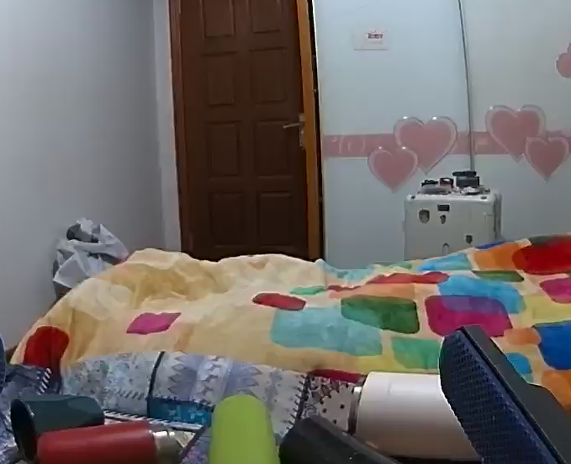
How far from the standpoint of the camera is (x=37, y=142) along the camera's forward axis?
74.28 inches

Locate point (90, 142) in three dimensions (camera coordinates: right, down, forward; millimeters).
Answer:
(-907, -411, 2286)

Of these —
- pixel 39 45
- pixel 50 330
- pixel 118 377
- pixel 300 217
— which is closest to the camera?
pixel 118 377

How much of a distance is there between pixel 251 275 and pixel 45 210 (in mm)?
1190

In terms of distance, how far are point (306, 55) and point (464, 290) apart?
1553 mm

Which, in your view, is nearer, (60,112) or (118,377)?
(118,377)

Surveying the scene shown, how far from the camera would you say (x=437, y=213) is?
190.2 cm

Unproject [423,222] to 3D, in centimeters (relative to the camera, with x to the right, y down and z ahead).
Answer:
(52.1, -2.9, 192.0)

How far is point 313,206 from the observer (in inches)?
92.37

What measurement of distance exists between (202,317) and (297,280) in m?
0.377

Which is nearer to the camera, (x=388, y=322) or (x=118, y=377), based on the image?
(x=118, y=377)

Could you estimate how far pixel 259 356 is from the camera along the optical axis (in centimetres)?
76.5

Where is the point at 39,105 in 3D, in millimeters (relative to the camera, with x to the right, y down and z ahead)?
(-985, -501, 1883)

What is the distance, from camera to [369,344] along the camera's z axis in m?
0.800

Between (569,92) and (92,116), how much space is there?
2215 mm

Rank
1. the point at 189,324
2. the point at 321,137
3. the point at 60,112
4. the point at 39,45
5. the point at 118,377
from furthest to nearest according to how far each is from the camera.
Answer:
the point at 321,137 > the point at 60,112 > the point at 39,45 > the point at 189,324 > the point at 118,377

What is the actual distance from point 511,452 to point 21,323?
2.005m

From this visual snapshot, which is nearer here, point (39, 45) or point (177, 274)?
point (177, 274)

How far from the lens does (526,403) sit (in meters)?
0.085

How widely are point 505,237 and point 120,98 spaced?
2023 millimetres

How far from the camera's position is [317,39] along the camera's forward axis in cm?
225.1

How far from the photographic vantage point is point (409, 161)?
2.253m

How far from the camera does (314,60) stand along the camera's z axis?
2246mm
